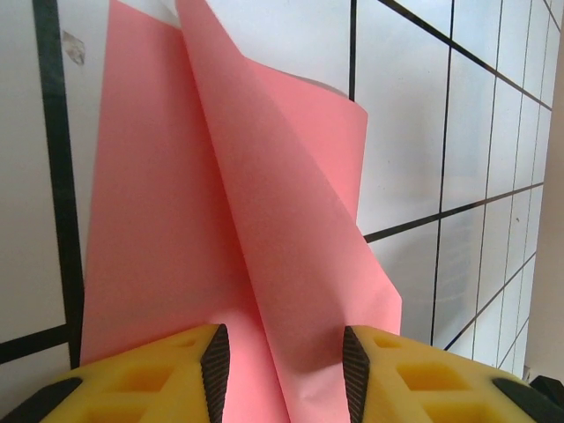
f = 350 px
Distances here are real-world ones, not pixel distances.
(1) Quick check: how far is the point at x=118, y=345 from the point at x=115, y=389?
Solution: 16 mm
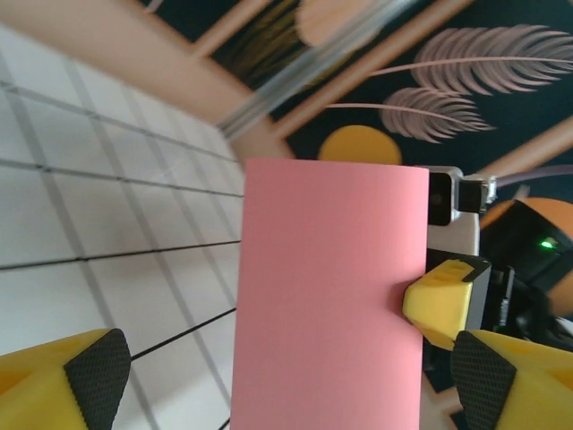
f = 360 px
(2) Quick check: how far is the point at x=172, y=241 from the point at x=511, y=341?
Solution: 418 mm
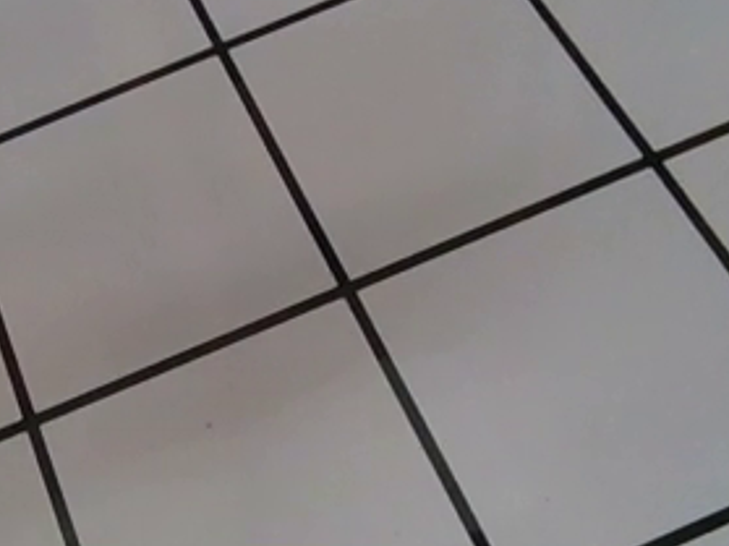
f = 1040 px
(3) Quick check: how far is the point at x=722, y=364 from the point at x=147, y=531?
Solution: 163 mm
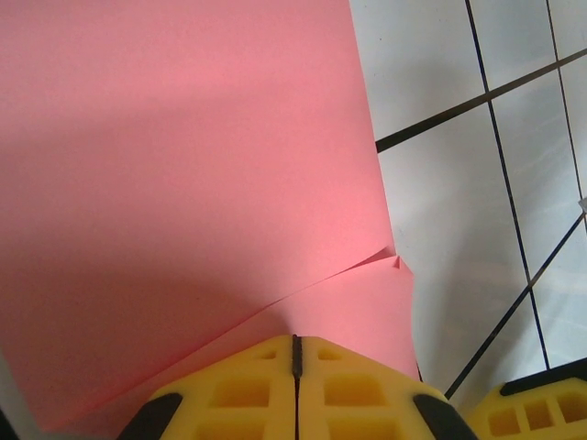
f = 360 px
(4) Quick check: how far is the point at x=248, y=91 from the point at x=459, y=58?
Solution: 110 mm
